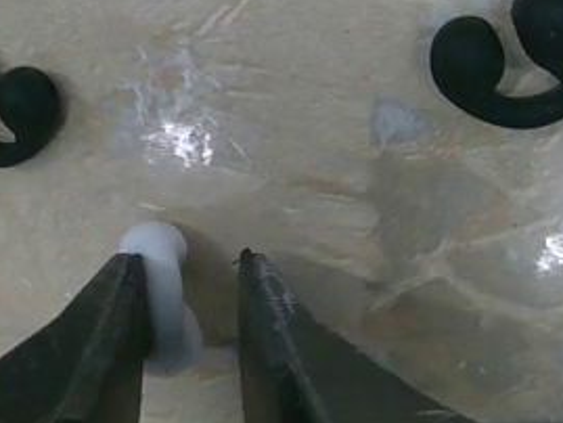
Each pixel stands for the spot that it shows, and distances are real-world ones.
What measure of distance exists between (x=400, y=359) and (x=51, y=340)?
0.07 m

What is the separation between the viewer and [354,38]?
0.466ft

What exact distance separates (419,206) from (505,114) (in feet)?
0.07

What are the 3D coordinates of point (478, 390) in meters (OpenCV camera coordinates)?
(0.035, 0.032, 0.153)

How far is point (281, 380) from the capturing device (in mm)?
93

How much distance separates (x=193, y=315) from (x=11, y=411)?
8.3 cm

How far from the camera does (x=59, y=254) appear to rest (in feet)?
0.54

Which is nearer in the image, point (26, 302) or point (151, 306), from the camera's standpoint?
point (151, 306)

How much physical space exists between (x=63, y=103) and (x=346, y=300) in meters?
0.07

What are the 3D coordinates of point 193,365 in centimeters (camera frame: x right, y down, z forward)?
(-1.7, 3.0, 16.0)

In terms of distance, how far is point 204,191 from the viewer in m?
0.15

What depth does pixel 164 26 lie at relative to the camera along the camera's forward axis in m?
0.15

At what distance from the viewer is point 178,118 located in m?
0.15

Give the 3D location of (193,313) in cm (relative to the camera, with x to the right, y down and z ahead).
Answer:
(-1.7, 2.0, 16.0)

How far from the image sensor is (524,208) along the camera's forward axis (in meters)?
0.14

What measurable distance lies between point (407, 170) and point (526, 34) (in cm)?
3.1

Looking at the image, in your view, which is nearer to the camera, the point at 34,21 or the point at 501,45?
the point at 501,45

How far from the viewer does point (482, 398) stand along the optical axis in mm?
153

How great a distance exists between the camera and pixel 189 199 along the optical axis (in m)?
0.16

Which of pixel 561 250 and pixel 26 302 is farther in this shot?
pixel 26 302

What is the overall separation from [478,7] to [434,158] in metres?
0.03
